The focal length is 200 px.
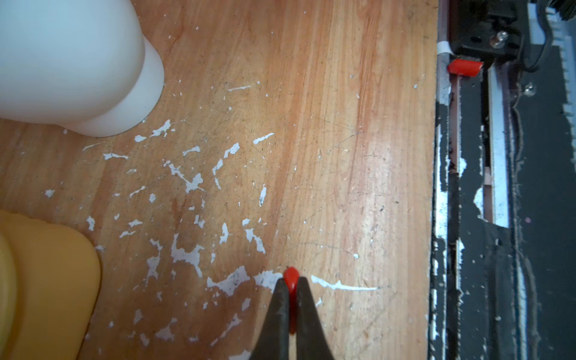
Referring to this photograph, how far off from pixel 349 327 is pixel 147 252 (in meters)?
0.16

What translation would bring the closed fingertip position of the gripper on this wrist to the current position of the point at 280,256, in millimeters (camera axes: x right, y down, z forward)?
(-9, 9, 61)

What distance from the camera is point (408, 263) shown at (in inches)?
6.11

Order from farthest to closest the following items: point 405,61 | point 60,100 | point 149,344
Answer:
point 405,61
point 149,344
point 60,100

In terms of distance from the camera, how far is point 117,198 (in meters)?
0.16

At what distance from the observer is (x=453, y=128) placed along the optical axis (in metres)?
0.18

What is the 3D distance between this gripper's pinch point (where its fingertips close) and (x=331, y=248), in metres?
0.07

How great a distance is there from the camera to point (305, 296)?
0.08m

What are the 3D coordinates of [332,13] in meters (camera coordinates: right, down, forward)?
(0.041, -0.152, 0.204)

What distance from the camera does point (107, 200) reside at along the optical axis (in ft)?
0.54

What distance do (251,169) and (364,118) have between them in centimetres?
10.7

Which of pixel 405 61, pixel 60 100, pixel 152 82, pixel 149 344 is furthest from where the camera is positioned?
pixel 405 61

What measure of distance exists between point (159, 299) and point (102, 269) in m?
0.05

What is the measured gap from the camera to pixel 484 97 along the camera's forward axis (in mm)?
189

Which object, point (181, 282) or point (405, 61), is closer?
point (181, 282)

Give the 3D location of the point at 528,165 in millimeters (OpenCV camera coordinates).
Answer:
(202, -7, 172)

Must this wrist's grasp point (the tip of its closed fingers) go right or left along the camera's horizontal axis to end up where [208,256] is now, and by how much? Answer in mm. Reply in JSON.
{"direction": "left", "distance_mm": 64}

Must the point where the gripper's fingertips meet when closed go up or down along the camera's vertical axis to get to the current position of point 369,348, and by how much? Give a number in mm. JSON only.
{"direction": "down", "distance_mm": 66}

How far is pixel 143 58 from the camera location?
15.4 centimetres

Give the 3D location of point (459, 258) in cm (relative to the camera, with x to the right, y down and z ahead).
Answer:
(13.3, 6.2, 16.0)

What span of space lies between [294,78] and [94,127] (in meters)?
0.17

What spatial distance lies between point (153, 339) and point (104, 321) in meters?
0.04

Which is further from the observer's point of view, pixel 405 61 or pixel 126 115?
pixel 405 61

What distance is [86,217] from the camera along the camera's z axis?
0.528 feet

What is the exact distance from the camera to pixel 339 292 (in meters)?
0.15

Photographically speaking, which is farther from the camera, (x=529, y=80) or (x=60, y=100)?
(x=529, y=80)

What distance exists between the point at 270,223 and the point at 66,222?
162mm
